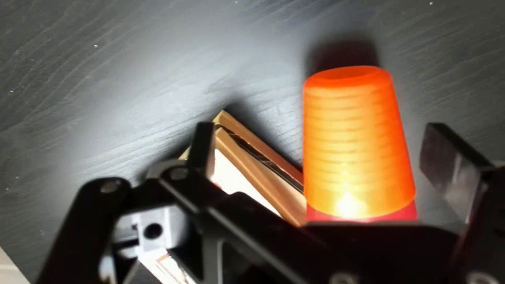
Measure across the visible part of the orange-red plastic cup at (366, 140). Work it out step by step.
Physical size: about 6.5 cm
Edge pixels: (303, 153), (403, 134)
Size in pixels = sqrt((403 - 303)^2 + (153 - 134)^2) = 102 px
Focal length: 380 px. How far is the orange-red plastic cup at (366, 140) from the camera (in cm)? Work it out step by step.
Distance from the camera = focal length * physical size / size in pixels = 380 * 6.5 / 102 = 24.2 cm
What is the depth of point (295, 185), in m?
0.31
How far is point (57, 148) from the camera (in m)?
0.34
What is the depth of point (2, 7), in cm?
29.9
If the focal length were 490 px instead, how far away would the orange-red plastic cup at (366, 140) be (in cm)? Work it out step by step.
Distance from the camera = focal length * physical size / size in pixels = 490 * 6.5 / 102 = 31.2 cm
